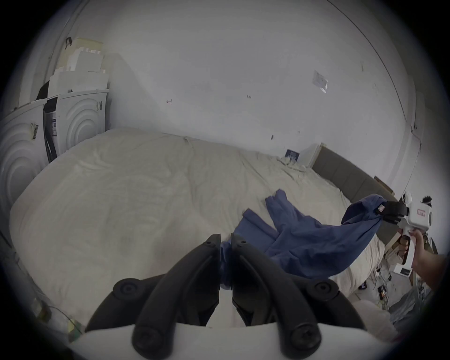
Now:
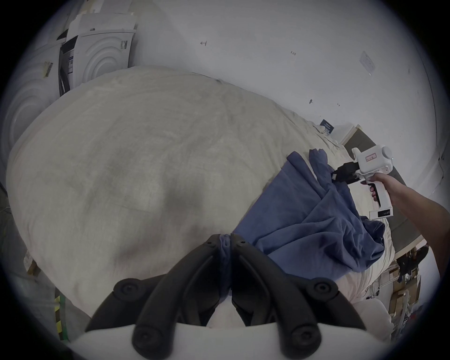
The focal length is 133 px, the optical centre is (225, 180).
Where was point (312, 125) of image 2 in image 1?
[277, 160]
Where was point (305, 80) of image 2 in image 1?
[263, 119]
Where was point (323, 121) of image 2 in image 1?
[288, 151]
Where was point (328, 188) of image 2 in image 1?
[282, 228]
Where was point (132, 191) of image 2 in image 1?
[138, 267]
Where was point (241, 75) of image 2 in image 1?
[205, 128]
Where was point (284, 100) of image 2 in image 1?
[248, 142]
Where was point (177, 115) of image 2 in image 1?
[154, 201]
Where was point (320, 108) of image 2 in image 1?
[282, 139]
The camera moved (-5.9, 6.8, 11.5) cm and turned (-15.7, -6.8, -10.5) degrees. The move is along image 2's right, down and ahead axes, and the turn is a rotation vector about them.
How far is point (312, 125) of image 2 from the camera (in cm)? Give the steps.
Same point in image 1: (277, 160)
Lens distortion: too large to triangulate
Depth by eye ≈ 84.3 cm
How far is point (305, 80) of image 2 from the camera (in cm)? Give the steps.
Same point in image 1: (263, 119)
Lens distortion: too large to triangulate
Depth by eye ≈ 73.9 cm
